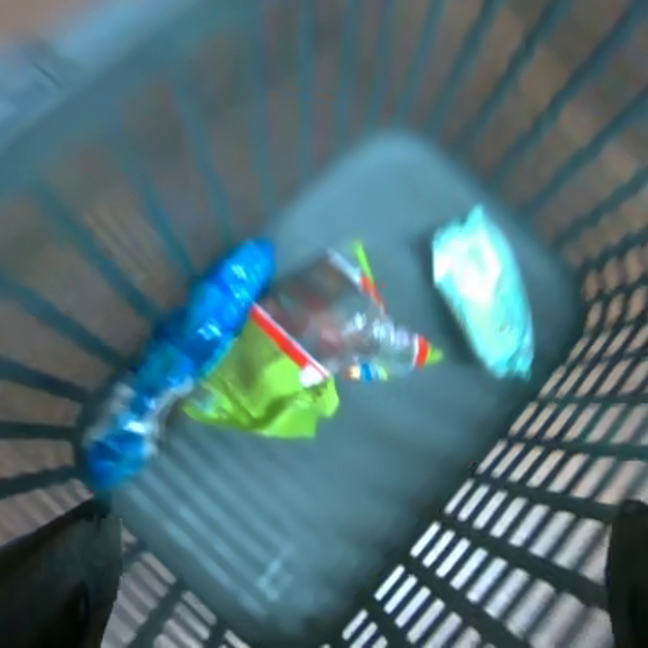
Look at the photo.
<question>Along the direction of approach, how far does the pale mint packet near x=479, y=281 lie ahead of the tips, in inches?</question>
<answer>13 in</answer>
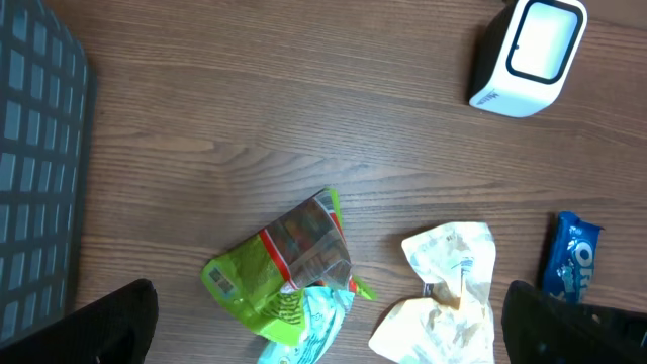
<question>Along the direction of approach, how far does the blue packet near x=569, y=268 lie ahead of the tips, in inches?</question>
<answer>10 in</answer>
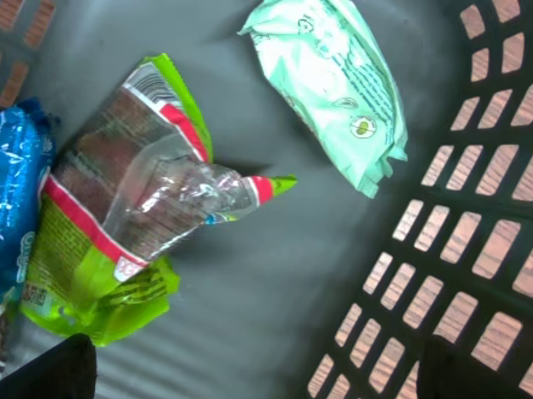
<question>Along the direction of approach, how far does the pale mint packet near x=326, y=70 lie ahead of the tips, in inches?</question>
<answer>6 in</answer>
